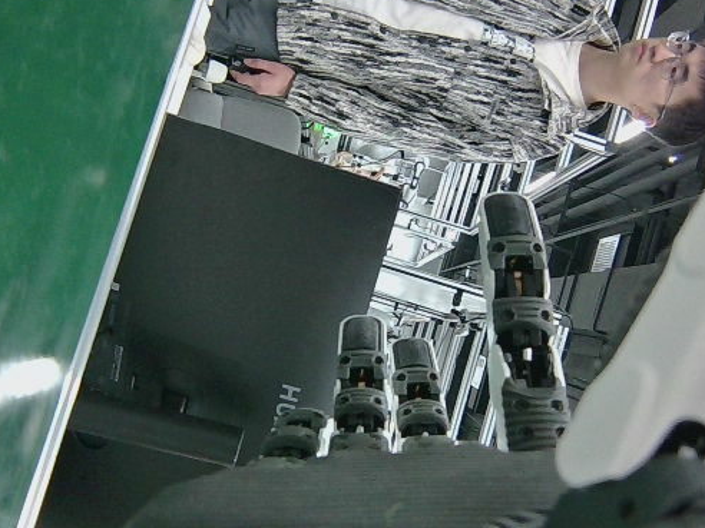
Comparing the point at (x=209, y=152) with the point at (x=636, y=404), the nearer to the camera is the point at (x=636, y=404).
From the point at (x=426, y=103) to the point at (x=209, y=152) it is 874 mm.
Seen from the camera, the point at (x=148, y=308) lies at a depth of 652 mm.
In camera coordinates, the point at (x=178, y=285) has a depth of 640 mm.
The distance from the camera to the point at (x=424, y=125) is 1428 mm.
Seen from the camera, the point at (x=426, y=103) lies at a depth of 1404 mm.
